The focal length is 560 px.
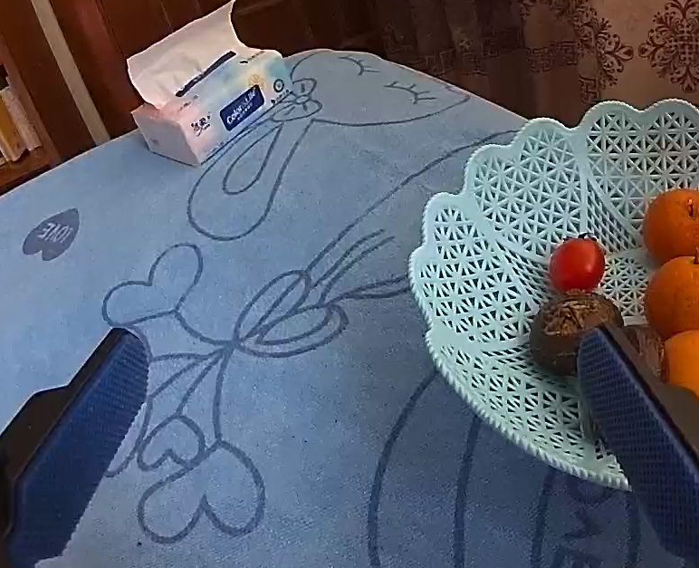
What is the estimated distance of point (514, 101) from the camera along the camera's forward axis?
1.022 m

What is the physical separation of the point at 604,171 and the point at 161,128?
14.07 inches

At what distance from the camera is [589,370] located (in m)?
0.108

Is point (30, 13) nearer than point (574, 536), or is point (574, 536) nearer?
point (574, 536)

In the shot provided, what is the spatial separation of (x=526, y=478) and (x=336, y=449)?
7.9 centimetres

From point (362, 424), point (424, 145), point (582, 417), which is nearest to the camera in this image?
point (582, 417)

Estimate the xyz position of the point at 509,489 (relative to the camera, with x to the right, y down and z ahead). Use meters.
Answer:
(0.058, 0.079, 0.194)

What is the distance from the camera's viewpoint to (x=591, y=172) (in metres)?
0.269

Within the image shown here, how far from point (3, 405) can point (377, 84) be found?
39.2cm

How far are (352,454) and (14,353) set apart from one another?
249 mm

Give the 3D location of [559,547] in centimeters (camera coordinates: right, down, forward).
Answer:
(7.1, 9.6, 17.1)

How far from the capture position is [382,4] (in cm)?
108.3

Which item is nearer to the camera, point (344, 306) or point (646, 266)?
point (646, 266)

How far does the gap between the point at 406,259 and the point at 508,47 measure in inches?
32.55

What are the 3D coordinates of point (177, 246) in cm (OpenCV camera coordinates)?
(-11.7, -2.3, 36.7)

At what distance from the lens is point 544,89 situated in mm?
958

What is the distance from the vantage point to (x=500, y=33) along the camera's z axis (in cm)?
94.6

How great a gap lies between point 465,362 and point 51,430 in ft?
0.488

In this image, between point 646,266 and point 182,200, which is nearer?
point 646,266

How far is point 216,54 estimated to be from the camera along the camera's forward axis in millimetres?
470

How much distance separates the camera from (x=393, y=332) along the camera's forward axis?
0.269 meters

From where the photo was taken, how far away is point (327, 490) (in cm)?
21.6

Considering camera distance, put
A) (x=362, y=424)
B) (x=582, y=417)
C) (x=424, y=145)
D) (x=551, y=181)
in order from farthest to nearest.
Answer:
(x=424, y=145) > (x=551, y=181) > (x=362, y=424) > (x=582, y=417)
